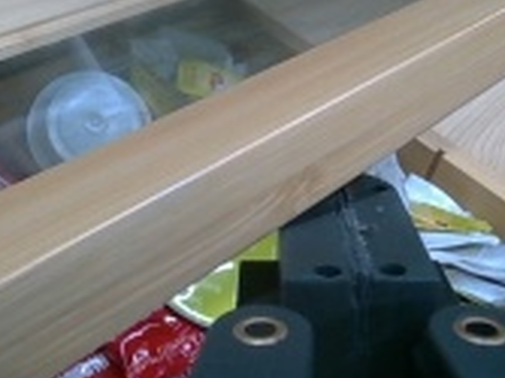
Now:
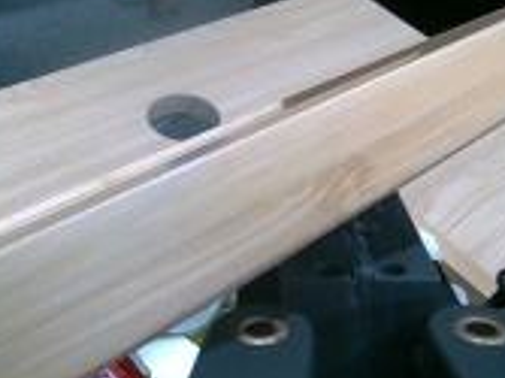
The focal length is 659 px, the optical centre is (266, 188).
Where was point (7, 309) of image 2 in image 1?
moved
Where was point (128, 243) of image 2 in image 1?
moved
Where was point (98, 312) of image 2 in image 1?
moved
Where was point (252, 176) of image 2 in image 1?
moved
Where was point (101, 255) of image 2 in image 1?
moved
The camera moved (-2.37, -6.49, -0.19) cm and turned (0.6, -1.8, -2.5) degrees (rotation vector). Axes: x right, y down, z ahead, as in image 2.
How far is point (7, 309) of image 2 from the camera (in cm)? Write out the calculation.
Same point in image 1: it moved, so can't triangulate
Depth by eye ≈ 6.1 cm
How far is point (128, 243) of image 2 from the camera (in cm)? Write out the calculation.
Same point in image 1: it moved, so can't triangulate
Depth by eye ≈ 6.7 cm
